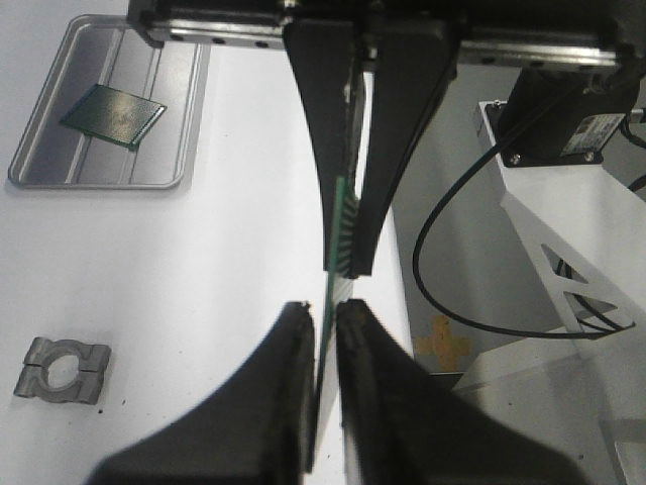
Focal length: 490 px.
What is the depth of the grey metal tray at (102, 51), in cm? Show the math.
Actual size ≈ 16.3 cm
Edge pixels: (42, 92), (195, 144)
Size in pixels = sqrt((195 - 42)^2 + (144 - 92)^2) = 162 px
Distance = focal length * actual size / size in pixels = 490 * 16.3 / 162 = 49.3 cm
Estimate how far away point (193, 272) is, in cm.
39.2
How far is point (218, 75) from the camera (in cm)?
52.2
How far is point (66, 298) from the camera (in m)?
0.374
